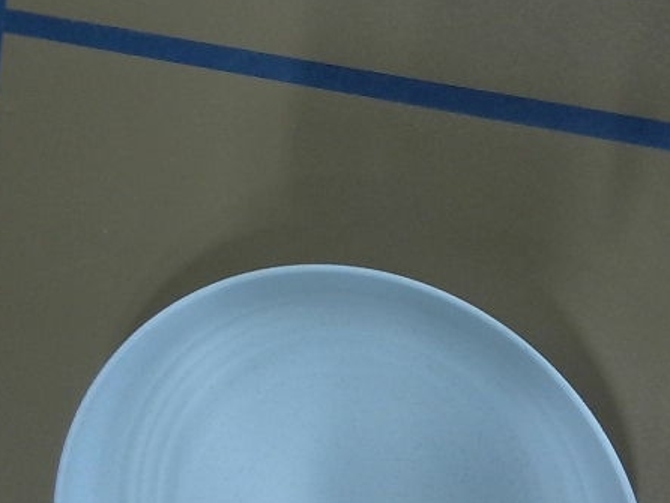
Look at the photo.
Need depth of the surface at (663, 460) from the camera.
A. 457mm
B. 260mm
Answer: B
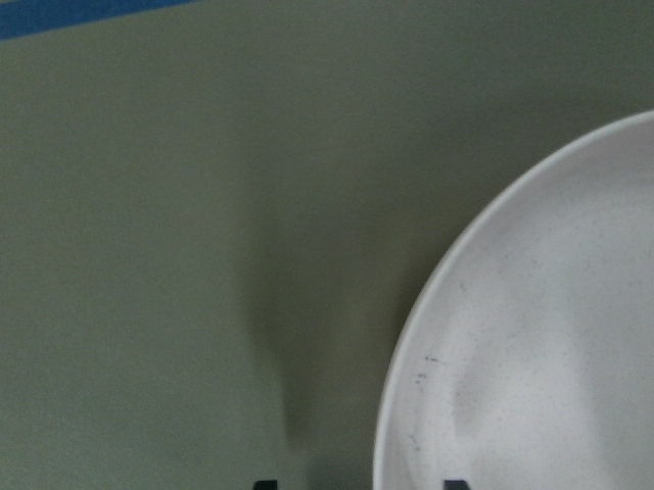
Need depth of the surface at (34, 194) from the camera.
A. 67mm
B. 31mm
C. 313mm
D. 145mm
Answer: D
